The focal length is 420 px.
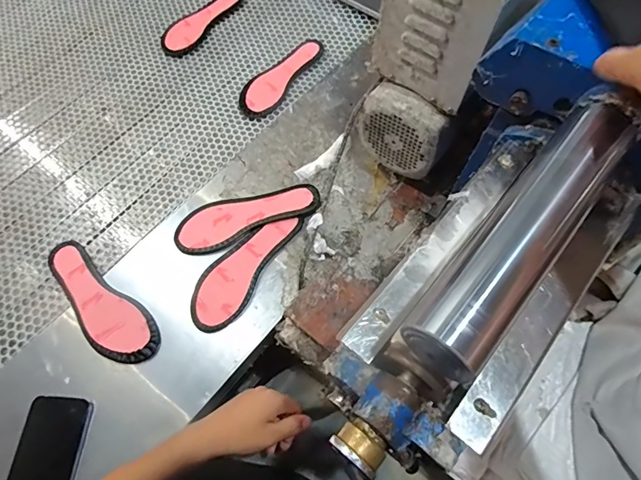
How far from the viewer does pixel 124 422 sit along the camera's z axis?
1.796ft

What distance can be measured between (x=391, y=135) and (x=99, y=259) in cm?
51.1

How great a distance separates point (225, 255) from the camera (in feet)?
2.129

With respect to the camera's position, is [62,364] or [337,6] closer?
[62,364]

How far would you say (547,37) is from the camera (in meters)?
0.375

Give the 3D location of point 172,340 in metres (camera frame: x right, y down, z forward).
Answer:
(-0.214, 0.145, 0.600)

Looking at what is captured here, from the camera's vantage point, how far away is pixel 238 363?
23.01 inches

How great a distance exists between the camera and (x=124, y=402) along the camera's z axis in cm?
56.0

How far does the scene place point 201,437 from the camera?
47.5cm

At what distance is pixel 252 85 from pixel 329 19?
244 millimetres

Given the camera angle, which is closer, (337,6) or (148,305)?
(148,305)

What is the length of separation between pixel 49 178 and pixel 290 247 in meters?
0.468

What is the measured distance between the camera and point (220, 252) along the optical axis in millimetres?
651

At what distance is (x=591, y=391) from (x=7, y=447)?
749mm

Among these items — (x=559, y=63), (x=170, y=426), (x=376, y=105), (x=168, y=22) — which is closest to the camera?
(x=559, y=63)

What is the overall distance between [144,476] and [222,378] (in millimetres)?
154

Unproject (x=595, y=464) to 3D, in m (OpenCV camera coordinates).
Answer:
(0.333, 0.274, 0.521)

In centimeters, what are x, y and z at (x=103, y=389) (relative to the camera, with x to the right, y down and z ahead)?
(-29.7, 20.6, 56.8)

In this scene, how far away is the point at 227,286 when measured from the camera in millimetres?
622

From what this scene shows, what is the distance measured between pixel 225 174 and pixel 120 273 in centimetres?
23.3

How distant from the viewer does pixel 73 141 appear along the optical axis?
2.580ft

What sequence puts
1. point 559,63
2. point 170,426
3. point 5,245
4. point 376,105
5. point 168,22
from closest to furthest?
point 559,63, point 170,426, point 376,105, point 5,245, point 168,22

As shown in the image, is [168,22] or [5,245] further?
[168,22]
